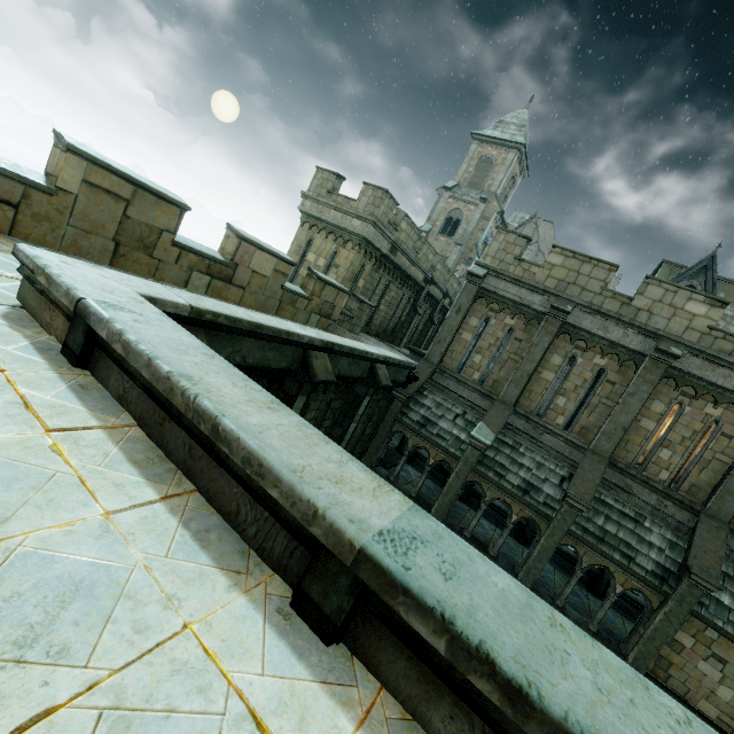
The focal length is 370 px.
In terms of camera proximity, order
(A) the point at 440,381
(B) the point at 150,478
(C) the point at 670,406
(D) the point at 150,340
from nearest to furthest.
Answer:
(B) the point at 150,478
(D) the point at 150,340
(C) the point at 670,406
(A) the point at 440,381

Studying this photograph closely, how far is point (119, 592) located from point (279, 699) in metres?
0.86

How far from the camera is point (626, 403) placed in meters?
11.6

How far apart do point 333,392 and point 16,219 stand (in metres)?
6.99

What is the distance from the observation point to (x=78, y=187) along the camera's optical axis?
21.2ft

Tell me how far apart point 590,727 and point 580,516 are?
38.5 feet

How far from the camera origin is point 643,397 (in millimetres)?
11422

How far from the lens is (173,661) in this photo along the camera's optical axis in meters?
1.53

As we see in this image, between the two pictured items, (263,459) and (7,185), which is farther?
(7,185)

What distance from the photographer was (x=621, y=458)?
11797mm

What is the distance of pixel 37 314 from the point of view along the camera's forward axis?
3.77m

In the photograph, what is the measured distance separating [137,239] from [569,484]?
517 inches

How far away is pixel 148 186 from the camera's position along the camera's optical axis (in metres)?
7.25

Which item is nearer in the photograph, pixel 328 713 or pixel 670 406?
pixel 328 713

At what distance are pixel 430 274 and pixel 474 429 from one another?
39.2ft

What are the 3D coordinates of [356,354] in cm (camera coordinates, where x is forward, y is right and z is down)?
(934, -28, -31)

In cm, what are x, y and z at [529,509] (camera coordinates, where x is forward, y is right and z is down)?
(1179, 521, 459)

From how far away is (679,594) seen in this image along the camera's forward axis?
32.0 feet

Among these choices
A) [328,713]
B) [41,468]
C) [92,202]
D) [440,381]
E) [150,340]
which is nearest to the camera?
[328,713]

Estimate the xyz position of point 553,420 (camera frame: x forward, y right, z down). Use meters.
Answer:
(12.73, 6.47, 1.85)

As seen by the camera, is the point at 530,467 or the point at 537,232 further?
the point at 537,232

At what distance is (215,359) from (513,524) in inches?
468

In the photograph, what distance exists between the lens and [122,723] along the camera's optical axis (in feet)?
4.21
